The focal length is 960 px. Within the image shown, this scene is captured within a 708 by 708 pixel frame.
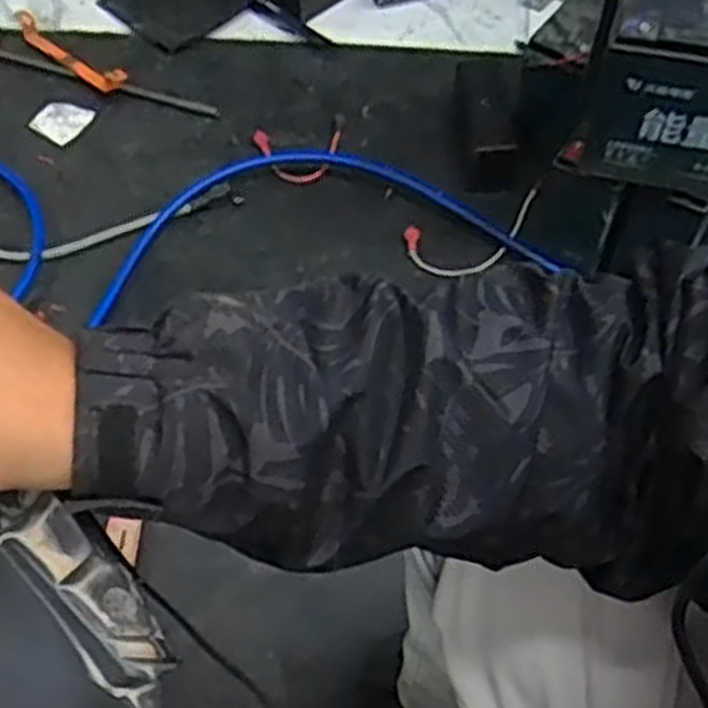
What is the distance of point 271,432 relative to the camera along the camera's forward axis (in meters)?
0.324

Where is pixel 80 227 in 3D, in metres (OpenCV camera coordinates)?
(-0.340, -0.155, 1.202)

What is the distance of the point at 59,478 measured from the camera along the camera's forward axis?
1.038ft

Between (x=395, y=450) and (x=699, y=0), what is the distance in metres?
0.728

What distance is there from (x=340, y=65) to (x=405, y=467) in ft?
3.621

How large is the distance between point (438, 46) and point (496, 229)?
1.122 ft

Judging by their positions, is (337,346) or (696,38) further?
(696,38)

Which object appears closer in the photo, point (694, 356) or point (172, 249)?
point (694, 356)

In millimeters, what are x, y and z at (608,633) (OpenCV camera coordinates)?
(122, 134, 453)

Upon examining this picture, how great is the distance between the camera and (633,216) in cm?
104.4

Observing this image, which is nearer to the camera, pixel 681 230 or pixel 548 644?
pixel 548 644

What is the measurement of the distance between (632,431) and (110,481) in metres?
0.194

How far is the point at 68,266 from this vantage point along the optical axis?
1172 mm

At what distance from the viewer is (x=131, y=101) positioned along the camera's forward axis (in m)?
1.285

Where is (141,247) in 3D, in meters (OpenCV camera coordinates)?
(-0.253, -0.125, 1.150)

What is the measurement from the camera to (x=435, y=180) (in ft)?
3.970

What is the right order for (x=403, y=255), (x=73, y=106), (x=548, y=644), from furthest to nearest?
(x=73, y=106) > (x=403, y=255) > (x=548, y=644)

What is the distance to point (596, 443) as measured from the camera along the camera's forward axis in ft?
1.179

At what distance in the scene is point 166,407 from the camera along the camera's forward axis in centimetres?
31.9

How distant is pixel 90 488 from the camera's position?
31.9 cm

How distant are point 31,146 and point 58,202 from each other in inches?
4.73

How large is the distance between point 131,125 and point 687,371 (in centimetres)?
105.8

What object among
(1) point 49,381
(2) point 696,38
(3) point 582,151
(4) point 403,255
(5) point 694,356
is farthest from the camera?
(4) point 403,255
